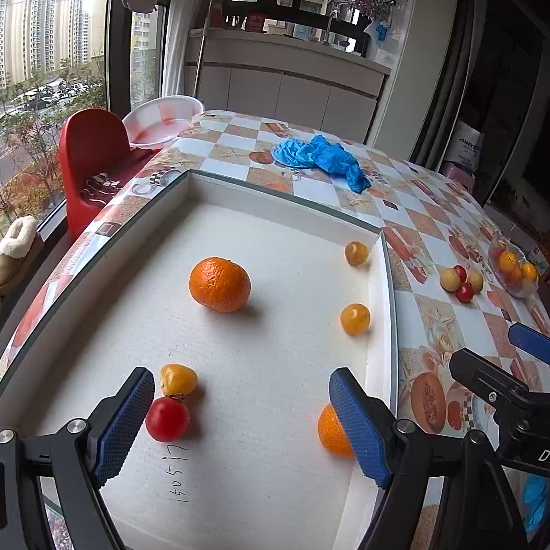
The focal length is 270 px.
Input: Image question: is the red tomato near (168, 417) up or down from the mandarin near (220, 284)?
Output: down
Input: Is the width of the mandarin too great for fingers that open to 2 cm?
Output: yes
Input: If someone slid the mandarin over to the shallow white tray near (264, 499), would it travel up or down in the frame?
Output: down
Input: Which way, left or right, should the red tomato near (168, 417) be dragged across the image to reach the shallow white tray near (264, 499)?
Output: right
